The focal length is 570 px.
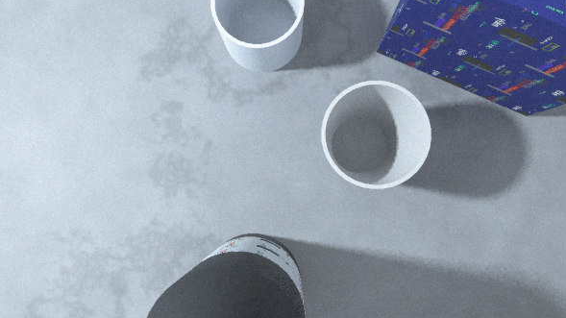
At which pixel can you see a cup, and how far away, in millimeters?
(376, 134), 529 millimeters

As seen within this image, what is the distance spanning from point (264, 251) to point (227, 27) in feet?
0.766

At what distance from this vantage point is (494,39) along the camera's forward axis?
1.294ft

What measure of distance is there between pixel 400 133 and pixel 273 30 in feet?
0.509

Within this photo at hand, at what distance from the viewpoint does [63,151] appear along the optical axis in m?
0.536

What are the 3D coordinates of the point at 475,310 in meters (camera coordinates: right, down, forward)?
(0.173, 0.137, 0.523)

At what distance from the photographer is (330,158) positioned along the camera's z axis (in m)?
0.421

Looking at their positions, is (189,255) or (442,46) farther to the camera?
(189,255)

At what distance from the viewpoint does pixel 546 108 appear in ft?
1.593

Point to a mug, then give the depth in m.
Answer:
[259, 10], 0.537 m

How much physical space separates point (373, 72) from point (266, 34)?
0.106 meters

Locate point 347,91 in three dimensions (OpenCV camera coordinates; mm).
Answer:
(47, -50, 424)

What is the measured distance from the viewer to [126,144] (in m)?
0.536

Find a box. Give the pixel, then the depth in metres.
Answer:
(539, 9), 0.334 metres

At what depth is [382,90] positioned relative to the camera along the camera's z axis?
0.437 meters

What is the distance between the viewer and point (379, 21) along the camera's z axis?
1.768ft

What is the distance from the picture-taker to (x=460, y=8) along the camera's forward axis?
36.8 cm

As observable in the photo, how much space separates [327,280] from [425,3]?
0.263 meters
